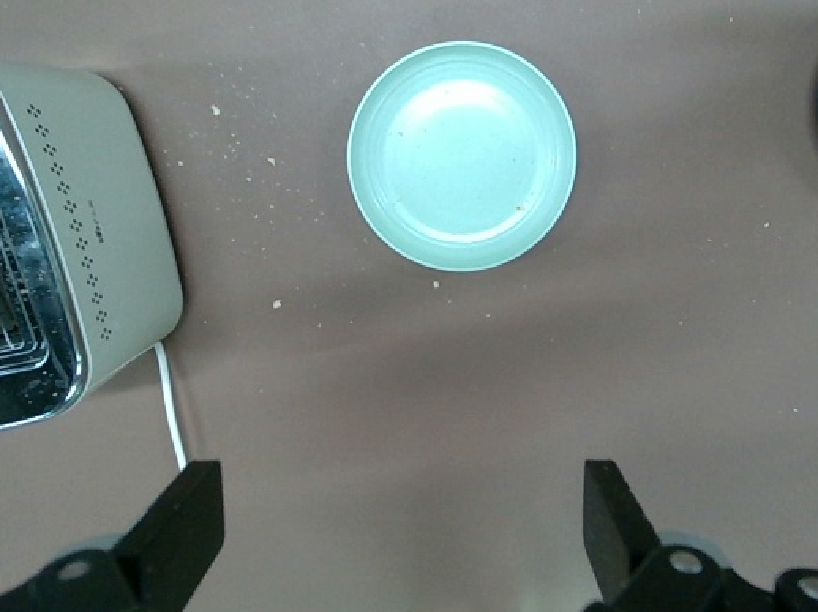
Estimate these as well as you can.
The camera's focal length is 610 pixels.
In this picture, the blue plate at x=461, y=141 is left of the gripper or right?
Right
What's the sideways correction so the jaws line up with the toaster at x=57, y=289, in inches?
Left: 9.5 inches
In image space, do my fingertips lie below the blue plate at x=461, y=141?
Yes
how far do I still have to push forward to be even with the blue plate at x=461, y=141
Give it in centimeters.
Approx. 39.3 centimeters
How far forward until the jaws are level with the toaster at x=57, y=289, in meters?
Approx. 0.230 meters
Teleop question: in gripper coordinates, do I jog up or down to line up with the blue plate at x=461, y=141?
Up
